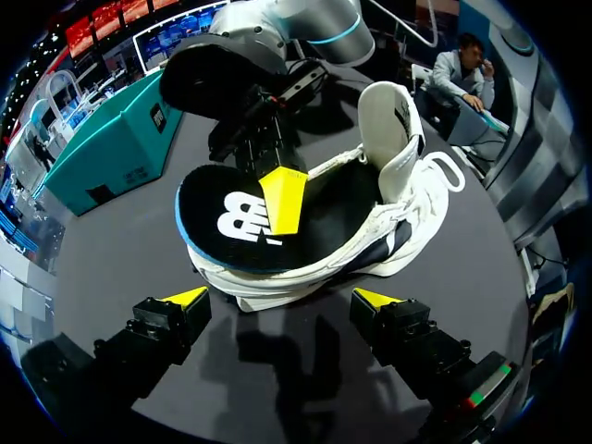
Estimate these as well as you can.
The spot at pixel x=405, y=257 is how far from the camera, in cm? Leave out the unit.
Answer:
16.9
Who's farther from the camera here, the spot at pixel x=295, y=310 or the spot at pixel x=151, y=225?
Answer:
spot at pixel x=151, y=225
Work out which of the spot at pixel x=154, y=143 and the spot at pixel x=256, y=305 is closer to the camera.
Answer:
spot at pixel x=256, y=305
which one closer to camera, the spot at pixel x=149, y=152 or the spot at pixel x=341, y=117?
Answer:
spot at pixel x=149, y=152
How far is the spot at pixel x=256, y=305 located from the spot at pixel x=151, y=225, in cm? Leave out the unit.
Answer:
19.9
